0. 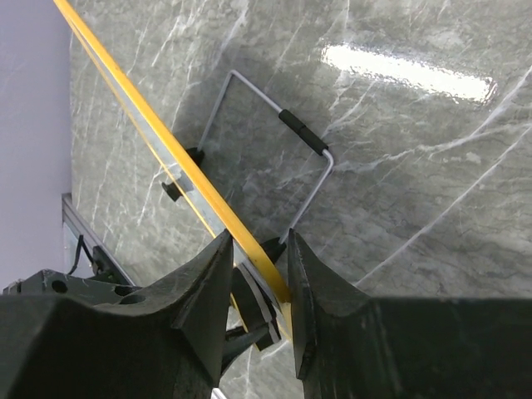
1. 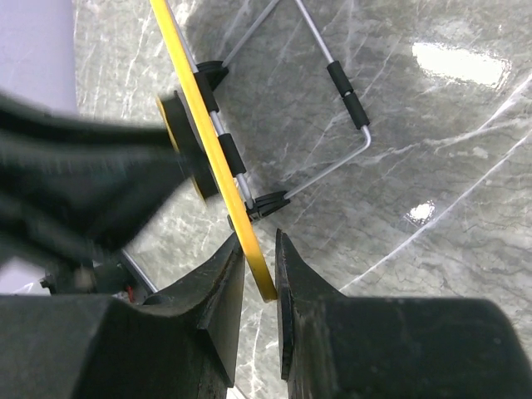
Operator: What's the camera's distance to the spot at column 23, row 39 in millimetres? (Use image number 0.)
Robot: 585 mm
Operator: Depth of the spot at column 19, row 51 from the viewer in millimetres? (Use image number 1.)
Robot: 589 mm
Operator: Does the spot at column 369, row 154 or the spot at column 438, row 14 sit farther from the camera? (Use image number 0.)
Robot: the spot at column 369, row 154
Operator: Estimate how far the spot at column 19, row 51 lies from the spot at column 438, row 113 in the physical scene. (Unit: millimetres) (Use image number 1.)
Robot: 716 mm
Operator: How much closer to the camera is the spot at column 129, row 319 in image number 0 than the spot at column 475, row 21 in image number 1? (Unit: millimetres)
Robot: 142 mm
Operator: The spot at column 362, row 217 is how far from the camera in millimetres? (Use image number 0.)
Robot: 258 mm
